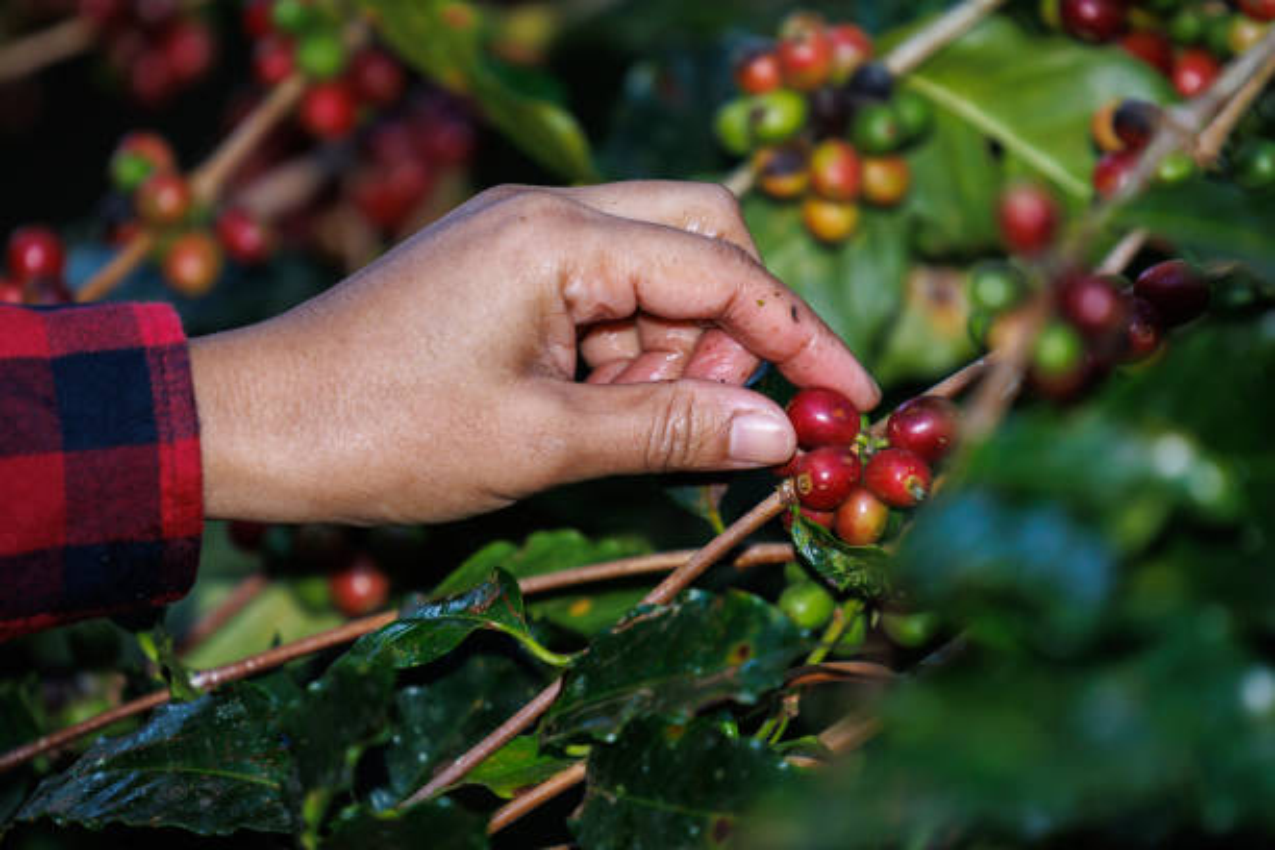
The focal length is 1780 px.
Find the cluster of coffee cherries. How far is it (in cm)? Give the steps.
Location: (823, 123)
Edge pixels: (773, 42), (873, 205)
Size in the image = sqrt((873 - 773)^2 + (205 - 42)^2) = 191 px
Actual size ≈ 5.2 cm
Distance from the camera = focal length * actual size / size in the image = 1780 * 5.2 / 191 = 48.5 cm
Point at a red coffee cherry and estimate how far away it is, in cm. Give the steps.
Location: (823, 417)
Edge pixels: (788, 405), (857, 430)
Size in the image = sqrt((857 - 788)^2 + (430 - 405)^2) = 73 px
Actual size ≈ 1.5 cm
Distance from the camera = focal length * actual size / size in the image = 1780 * 1.5 / 73 = 36.6 cm
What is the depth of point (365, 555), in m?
0.460
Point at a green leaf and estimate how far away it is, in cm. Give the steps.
Location: (184, 771)
Edge pixels: (21, 809), (290, 753)
Size in the image = sqrt((290 - 21)^2 + (809 - 753)^2) = 275 px
Actual size ≈ 5.5 cm
Distance from the camera = focal length * actual size / size in the image = 1780 * 5.5 / 275 = 35.6 cm
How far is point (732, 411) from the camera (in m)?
0.378
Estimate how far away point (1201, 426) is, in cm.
27.0
